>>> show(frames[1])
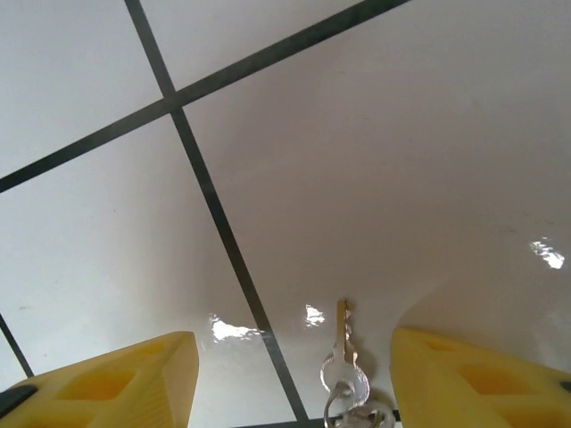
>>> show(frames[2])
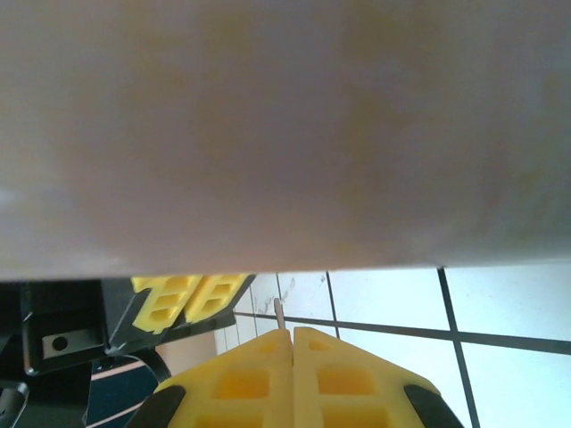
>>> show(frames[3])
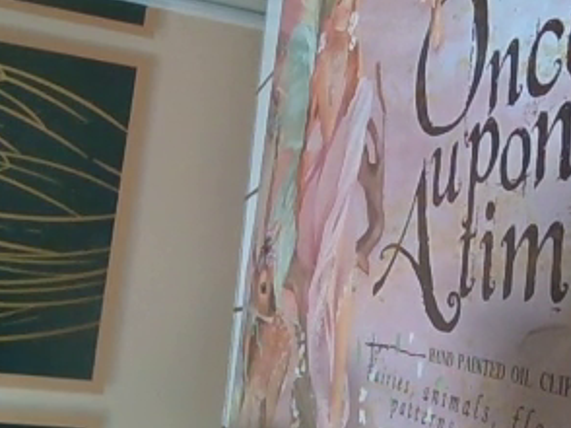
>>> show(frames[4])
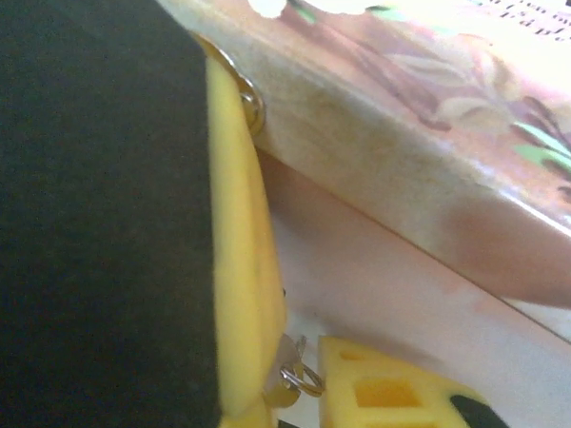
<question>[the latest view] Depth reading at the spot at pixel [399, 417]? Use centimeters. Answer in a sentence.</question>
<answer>I'd say 5.7 centimetres.</answer>
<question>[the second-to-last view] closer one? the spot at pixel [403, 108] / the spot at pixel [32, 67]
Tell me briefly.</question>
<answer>Should be the spot at pixel [403, 108].</answer>
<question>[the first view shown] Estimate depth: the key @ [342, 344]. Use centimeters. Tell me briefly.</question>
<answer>9.5 centimetres or so.</answer>
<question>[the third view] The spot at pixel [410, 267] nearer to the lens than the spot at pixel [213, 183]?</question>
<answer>Yes.</answer>
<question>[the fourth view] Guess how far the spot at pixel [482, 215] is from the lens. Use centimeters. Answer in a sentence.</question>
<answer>The camera is 4.6 centimetres from the spot at pixel [482, 215].</answer>
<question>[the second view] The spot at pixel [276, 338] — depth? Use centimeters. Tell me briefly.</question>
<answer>Somewhere near 8.3 centimetres.</answer>
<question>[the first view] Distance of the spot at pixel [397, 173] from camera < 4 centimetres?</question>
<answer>No.</answer>
